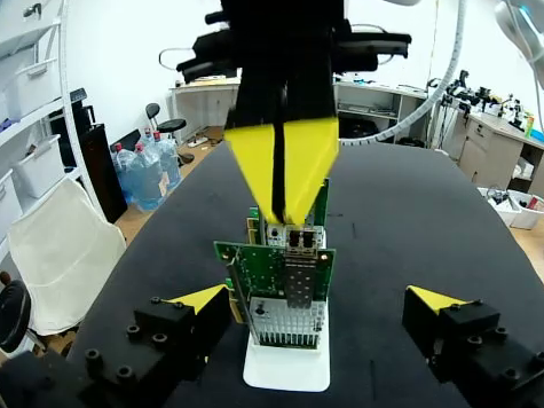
[request] Where along the depth axis is the silver port @ (302, 248), counting from the camera? [mm] Roughly is fine.
[reply] 116
[request] farther from camera: the spot at (487, 63) or the spot at (347, 250)?
[reply] spot at (487, 63)
[request] Please tell me the depth of the spot at (197, 102) as seen from the camera. [mm] Roughly is fine.
[reply] 3026
[request] Assess if the spot at (415, 132) is at a larger distance from the camera than the spot at (293, 211). Return a boolean.
[reply] True
